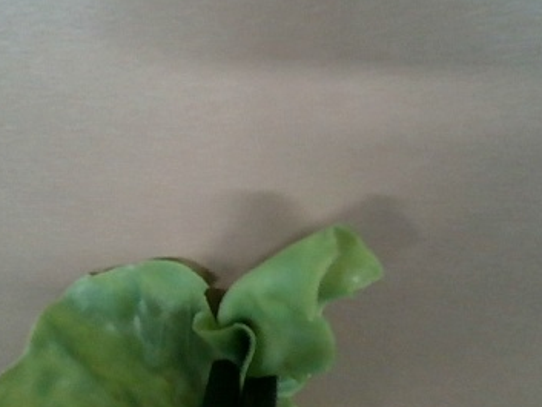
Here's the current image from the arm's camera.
the point at (188, 62) distance to camera: 5.2 inches
sensor-to-point at (401, 198) distance: 5.7 inches
depth at the point at (5, 71): 5.2 inches
viewer distance to the point at (312, 22): 5.1 inches
the point at (470, 355) depth from viewpoint: 6.4 inches
the point at (69, 275) depth from viewpoint: 6.0 inches
depth to the point at (277, 140): 5.5 inches
